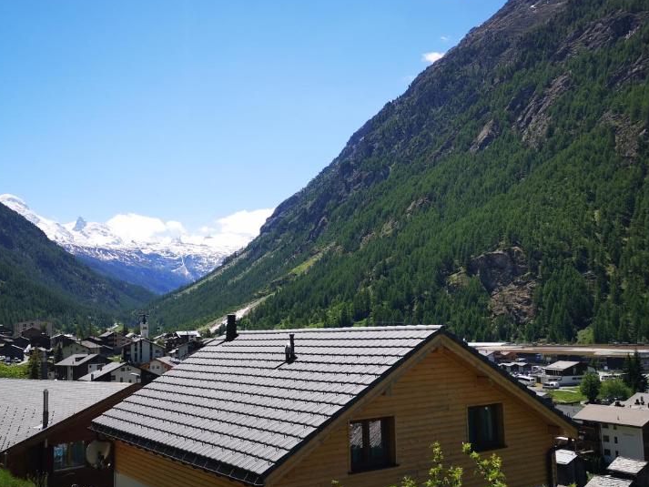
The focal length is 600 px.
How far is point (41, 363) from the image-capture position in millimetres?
67416

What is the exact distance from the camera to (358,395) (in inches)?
491

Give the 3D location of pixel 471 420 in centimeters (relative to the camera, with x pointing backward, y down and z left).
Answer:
(-1504, 453, -374)

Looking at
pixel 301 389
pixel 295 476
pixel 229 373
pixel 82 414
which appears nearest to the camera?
pixel 295 476

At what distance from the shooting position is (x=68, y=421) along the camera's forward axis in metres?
26.5

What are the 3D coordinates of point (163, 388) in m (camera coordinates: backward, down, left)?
(-18.99, 4.58, 5.03)

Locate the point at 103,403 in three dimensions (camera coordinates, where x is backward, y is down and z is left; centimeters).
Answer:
(-2770, 736, 1005)

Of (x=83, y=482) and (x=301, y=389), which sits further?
(x=83, y=482)

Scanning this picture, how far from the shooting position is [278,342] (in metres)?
18.0

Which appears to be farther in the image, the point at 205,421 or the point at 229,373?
the point at 229,373

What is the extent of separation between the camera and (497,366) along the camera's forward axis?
15.6 meters

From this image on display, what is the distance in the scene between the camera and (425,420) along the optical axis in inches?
552

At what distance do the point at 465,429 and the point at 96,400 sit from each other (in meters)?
19.1

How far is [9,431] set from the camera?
2646cm

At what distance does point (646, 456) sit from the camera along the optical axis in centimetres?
6035

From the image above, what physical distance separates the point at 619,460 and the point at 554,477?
4019cm

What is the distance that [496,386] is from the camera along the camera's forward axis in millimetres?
15340

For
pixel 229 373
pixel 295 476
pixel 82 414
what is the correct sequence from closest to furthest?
pixel 295 476 → pixel 229 373 → pixel 82 414

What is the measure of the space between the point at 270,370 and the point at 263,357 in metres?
1.35

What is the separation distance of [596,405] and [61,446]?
61280 mm

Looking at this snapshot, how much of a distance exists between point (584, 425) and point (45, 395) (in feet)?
195

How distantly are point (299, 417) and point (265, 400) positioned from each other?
1.90 meters

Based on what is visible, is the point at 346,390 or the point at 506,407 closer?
the point at 346,390
